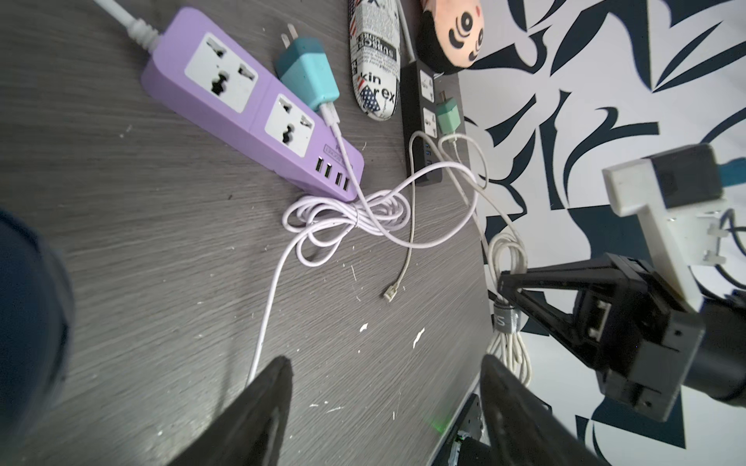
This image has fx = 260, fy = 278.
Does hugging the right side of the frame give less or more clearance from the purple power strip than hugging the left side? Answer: more
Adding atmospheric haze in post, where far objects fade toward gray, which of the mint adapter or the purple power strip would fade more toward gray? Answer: the mint adapter
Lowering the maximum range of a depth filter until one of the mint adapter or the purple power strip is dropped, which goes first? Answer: the mint adapter
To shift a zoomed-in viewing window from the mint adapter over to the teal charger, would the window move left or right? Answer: left
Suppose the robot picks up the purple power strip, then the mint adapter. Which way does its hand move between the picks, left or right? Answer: right
